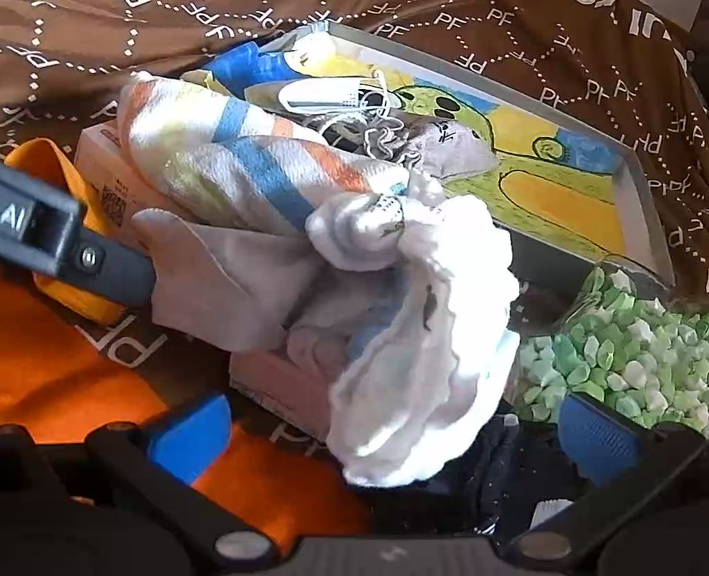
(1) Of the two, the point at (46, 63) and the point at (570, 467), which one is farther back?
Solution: The point at (46, 63).
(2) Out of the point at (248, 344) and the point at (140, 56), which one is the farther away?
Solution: The point at (140, 56).
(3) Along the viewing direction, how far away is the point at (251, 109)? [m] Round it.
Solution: 0.23 meters.
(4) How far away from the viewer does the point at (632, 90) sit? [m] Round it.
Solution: 0.53 meters.
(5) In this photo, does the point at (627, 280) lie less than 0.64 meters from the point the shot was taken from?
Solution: Yes.
